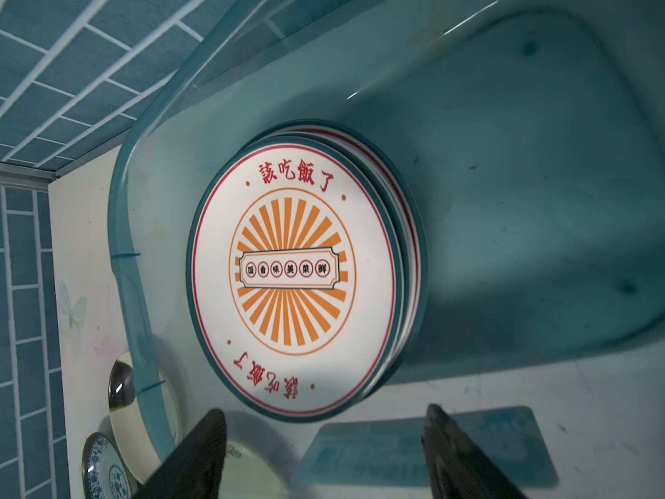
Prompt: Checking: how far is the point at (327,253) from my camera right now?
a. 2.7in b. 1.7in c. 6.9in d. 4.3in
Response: c

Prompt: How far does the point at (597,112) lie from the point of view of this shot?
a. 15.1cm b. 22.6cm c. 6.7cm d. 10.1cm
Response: a

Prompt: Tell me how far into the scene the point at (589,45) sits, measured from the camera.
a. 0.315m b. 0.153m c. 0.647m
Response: b

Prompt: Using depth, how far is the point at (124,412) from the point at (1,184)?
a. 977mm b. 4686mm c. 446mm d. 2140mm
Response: c

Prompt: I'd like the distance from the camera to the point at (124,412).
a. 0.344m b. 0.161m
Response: a

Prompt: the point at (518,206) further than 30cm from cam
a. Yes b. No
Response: b

